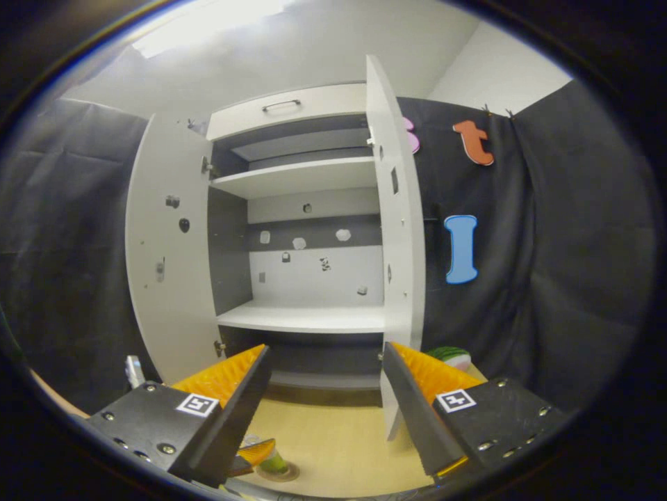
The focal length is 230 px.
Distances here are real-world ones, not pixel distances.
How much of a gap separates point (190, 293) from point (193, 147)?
43.0 cm

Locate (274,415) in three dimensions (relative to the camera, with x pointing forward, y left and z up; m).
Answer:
(0.539, 0.191, -0.629)

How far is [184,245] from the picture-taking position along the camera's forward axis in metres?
0.449

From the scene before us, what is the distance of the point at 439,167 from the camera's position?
81.3 cm

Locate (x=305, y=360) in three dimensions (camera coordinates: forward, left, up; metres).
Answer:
(0.729, 0.101, -0.459)

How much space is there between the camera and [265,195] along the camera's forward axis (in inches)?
30.81

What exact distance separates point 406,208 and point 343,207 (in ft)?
1.756

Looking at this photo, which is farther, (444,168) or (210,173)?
(444,168)

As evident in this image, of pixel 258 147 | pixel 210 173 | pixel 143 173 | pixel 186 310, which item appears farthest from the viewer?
pixel 258 147

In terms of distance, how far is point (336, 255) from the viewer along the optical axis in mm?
795

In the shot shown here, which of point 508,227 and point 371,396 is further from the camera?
point 508,227

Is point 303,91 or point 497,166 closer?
point 303,91

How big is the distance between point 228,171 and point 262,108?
27.1 centimetres

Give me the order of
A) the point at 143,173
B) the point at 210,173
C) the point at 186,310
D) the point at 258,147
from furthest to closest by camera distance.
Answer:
the point at 258,147, the point at 210,173, the point at 186,310, the point at 143,173

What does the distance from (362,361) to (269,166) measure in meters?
0.910

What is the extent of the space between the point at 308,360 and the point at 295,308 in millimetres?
237

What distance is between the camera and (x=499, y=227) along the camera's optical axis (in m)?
0.795

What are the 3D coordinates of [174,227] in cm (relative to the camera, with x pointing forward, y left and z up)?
(41.5, 36.2, 6.3)

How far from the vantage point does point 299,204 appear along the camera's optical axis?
79.5cm

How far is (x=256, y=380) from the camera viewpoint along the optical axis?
0.342ft

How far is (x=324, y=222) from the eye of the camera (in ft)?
2.596

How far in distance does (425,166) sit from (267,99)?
0.672 m

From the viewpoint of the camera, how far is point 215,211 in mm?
601
